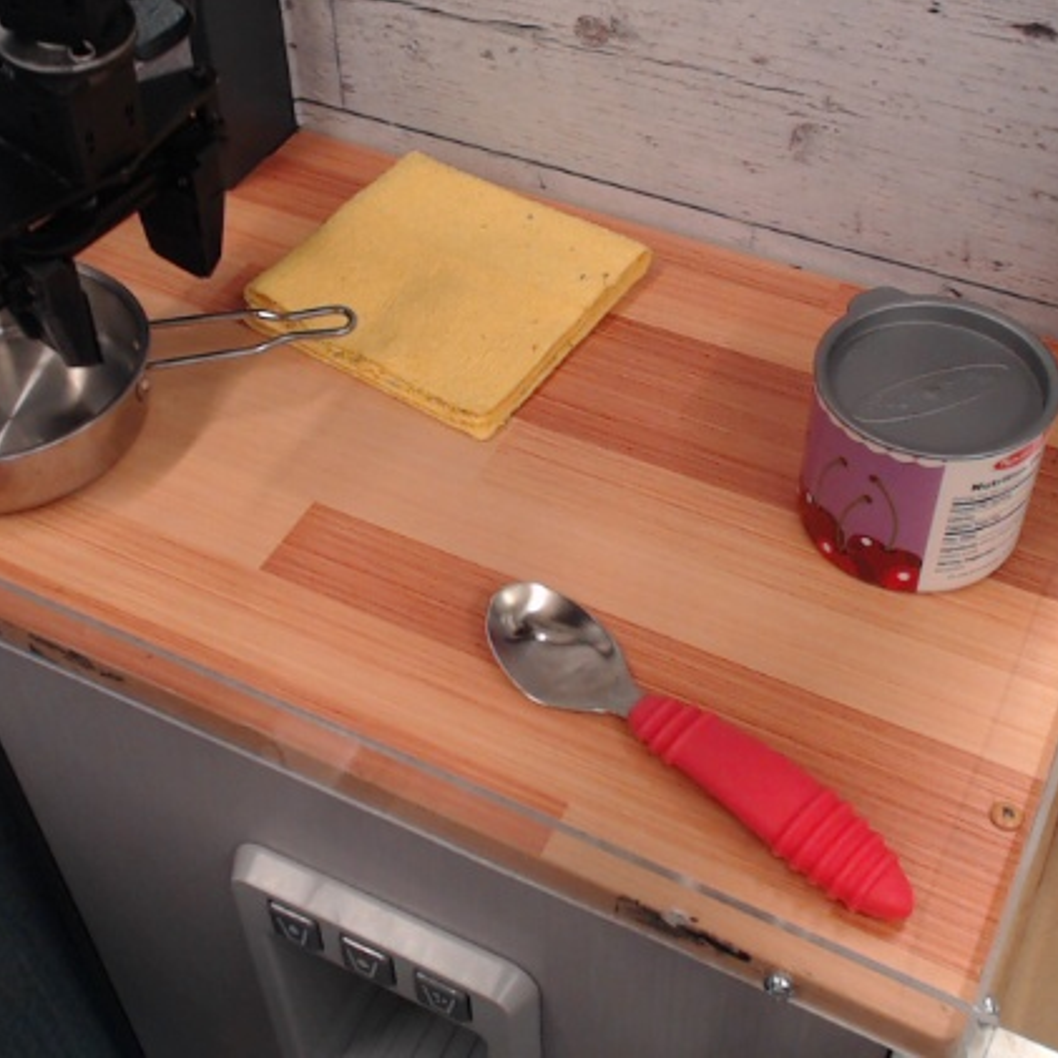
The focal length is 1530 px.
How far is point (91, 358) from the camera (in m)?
0.493
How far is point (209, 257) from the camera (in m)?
0.519
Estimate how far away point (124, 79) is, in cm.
44.2
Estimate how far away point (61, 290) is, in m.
0.460
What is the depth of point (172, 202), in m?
0.506
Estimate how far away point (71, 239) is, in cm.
46.8
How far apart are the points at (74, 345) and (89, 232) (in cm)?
3.6
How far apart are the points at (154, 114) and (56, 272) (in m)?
0.060
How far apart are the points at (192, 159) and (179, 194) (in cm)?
1.5
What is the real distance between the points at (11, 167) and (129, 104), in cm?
4.1
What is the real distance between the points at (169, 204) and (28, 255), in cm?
6.6
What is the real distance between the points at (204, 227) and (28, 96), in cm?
8.3
